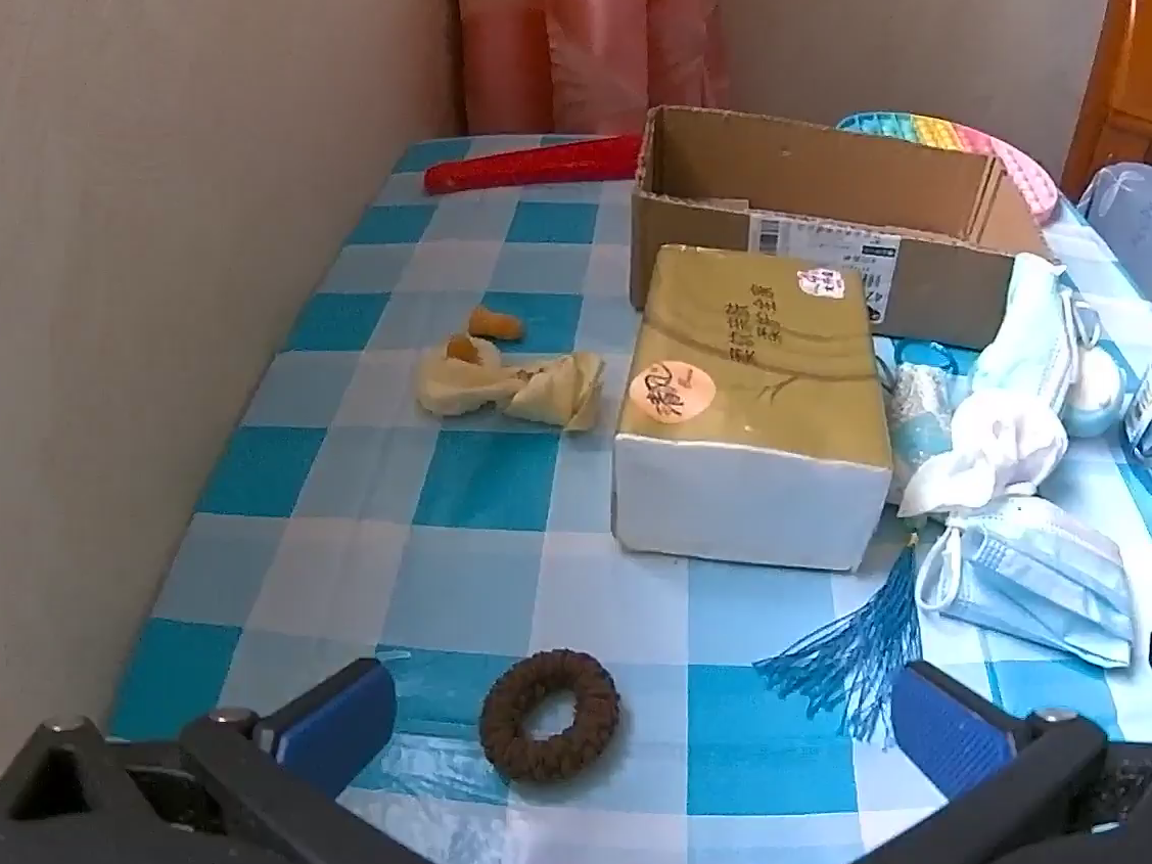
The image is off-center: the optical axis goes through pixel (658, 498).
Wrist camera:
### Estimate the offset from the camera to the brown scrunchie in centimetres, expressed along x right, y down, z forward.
(-3.6, 8.1, 21.7)

